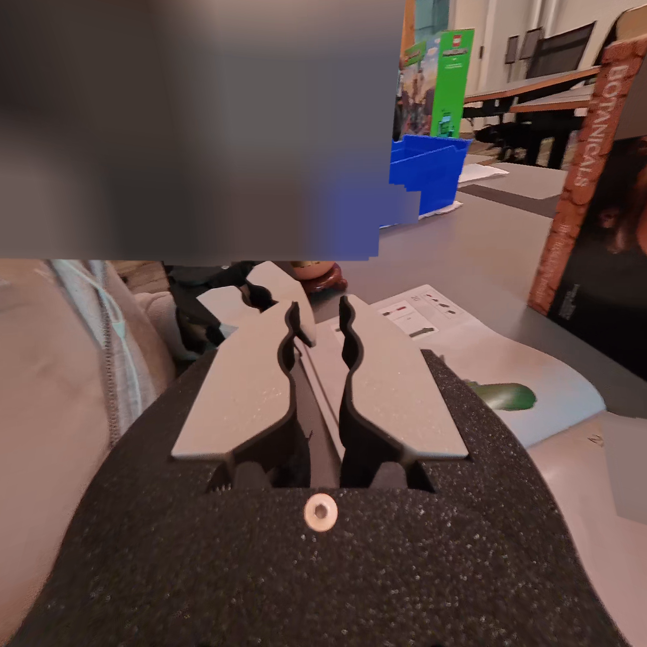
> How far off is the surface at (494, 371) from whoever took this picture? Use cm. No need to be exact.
21 cm
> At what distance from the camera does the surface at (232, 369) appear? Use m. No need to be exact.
0.08 m
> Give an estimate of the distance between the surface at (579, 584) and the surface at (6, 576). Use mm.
200 mm
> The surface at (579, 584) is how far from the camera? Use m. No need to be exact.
0.04 m
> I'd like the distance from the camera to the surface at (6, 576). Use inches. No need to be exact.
5 in
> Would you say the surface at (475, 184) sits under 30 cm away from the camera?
no
